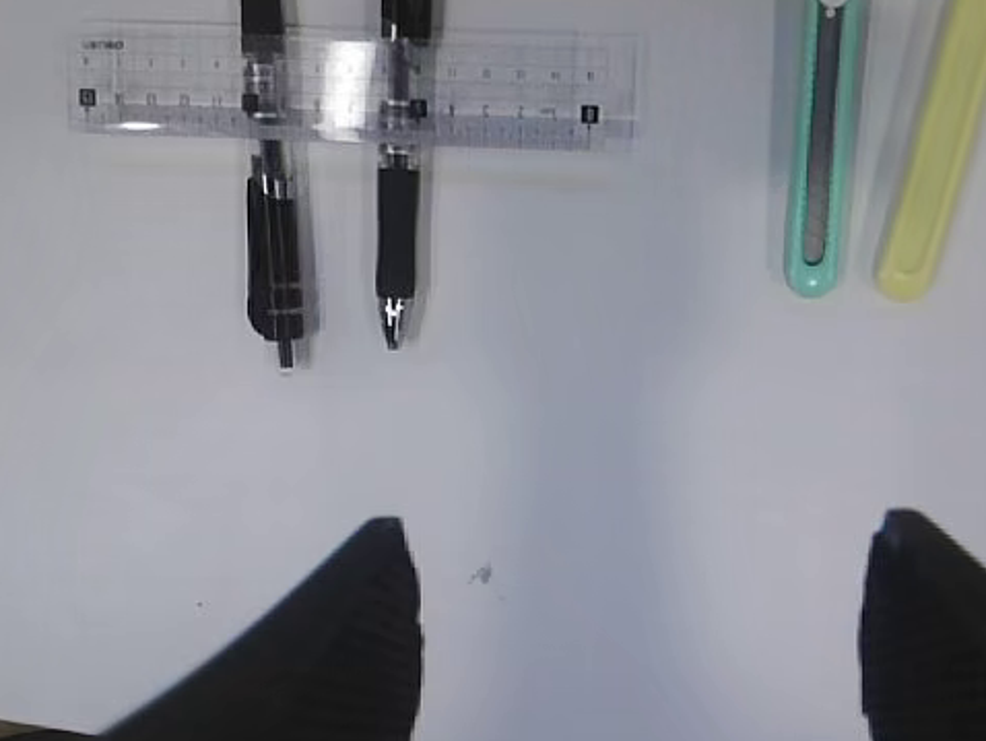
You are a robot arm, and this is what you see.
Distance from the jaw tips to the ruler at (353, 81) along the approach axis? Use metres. 0.205
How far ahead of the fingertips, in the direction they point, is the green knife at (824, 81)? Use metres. 0.186
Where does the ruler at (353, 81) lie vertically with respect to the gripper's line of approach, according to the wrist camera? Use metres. up: 0.016
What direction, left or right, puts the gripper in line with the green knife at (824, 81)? right
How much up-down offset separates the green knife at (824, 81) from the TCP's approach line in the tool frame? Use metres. up: 0.019
